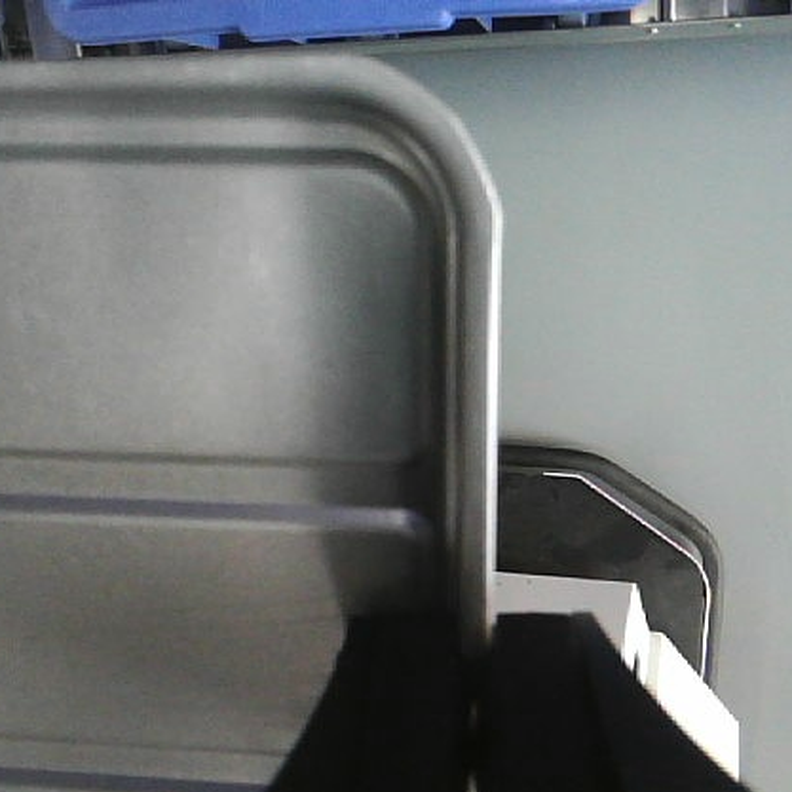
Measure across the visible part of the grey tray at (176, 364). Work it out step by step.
Physical size ≈ 9.4 cm
Opposite edges: (176, 63), (176, 779)
Apparent size = 779 − 63 = 716 px
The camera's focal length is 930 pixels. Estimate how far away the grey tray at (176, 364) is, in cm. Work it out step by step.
Depth = focal length × physical size ÷ apparent size = 930 × 9.4 ÷ 716 = 12.2 cm
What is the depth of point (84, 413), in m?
0.114
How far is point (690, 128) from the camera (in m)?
0.939
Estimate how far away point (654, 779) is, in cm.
8.1
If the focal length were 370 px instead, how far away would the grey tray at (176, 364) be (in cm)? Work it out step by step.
Depth = focal length × physical size ÷ apparent size = 370 × 9.4 ÷ 716 = 4.9 cm
